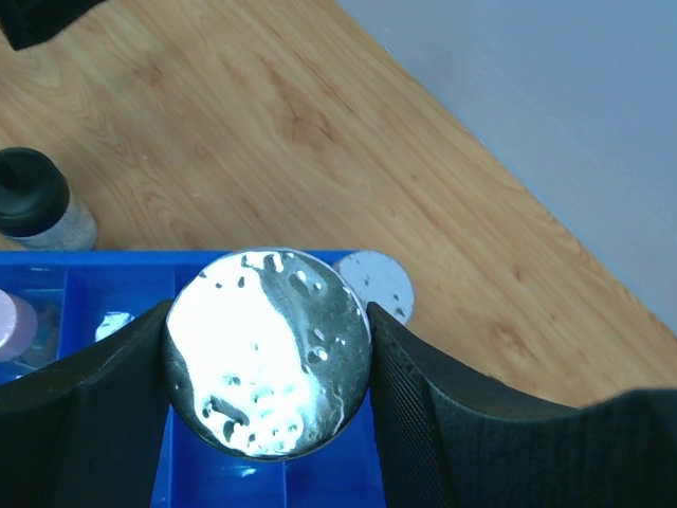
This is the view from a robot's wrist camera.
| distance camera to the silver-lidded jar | 11.9cm |
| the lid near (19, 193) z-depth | 31.8cm |
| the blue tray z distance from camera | 38.5cm |
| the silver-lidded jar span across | 5.5cm |
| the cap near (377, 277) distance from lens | 28.9cm |
